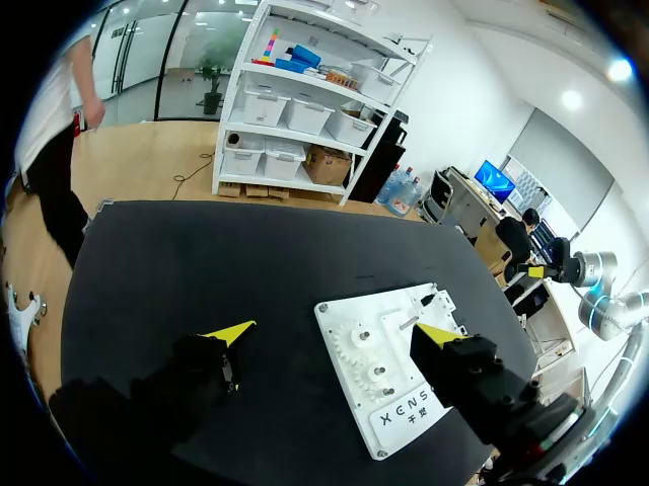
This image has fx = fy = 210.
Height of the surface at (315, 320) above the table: 0.00 m
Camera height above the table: 0.26 m
